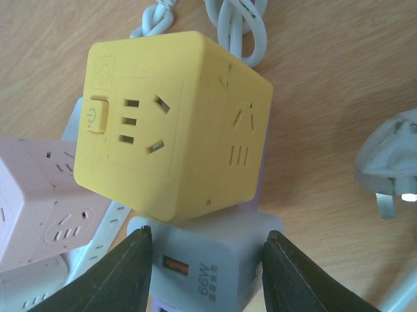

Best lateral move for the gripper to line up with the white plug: right.
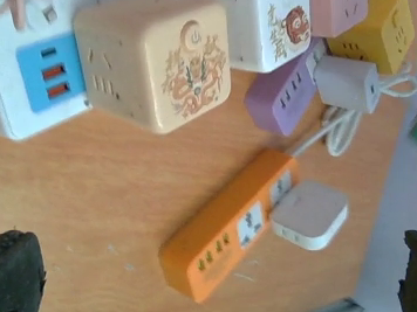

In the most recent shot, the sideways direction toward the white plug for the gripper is right.
